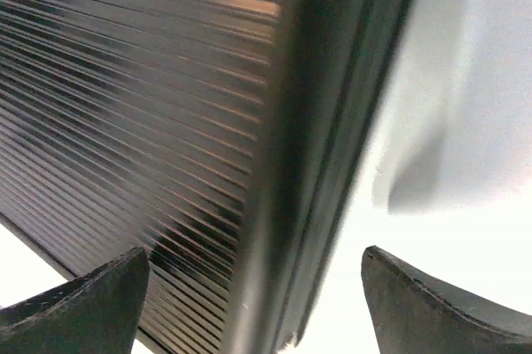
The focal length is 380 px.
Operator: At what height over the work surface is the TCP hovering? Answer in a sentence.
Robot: The drop is 4.3 cm.
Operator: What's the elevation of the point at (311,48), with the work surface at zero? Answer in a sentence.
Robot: Its height is 6.0 cm.
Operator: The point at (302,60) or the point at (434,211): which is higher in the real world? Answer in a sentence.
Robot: The point at (302,60) is higher.
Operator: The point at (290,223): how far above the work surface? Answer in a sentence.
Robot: It's 5.8 cm up.
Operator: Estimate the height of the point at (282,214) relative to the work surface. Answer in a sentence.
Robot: Its height is 6.0 cm.
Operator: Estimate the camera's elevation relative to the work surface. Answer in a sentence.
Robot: The camera is at 14.8 cm.
